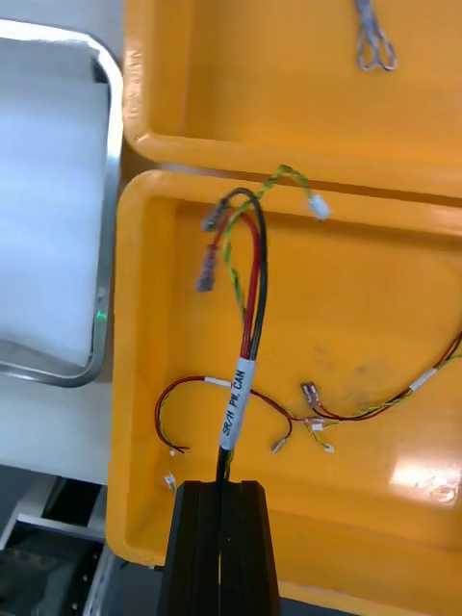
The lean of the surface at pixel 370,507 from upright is 89 deg.
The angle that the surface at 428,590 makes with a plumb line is 1 deg.
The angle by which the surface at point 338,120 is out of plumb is 88 deg.
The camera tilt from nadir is 19 deg.
